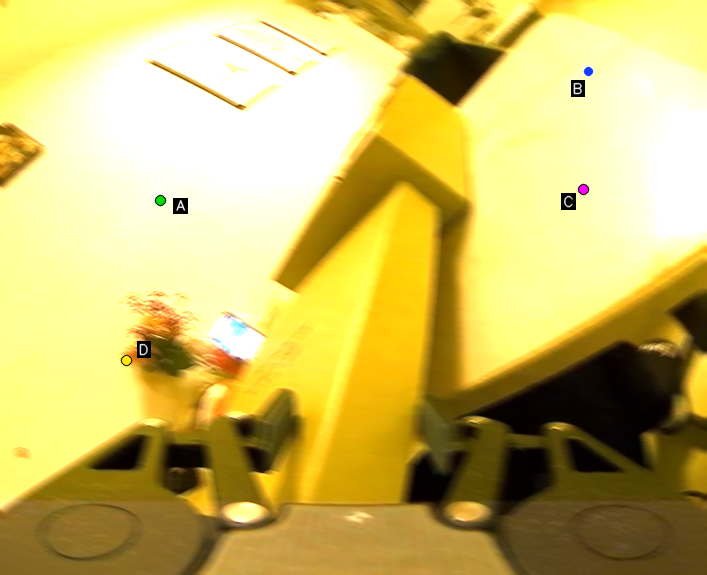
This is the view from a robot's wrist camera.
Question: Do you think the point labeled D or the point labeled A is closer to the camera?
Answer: point labeled D

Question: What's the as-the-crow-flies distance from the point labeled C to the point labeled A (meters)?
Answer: 1.4

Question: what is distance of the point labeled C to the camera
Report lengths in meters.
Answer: 0.2

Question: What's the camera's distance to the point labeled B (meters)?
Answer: 0.3

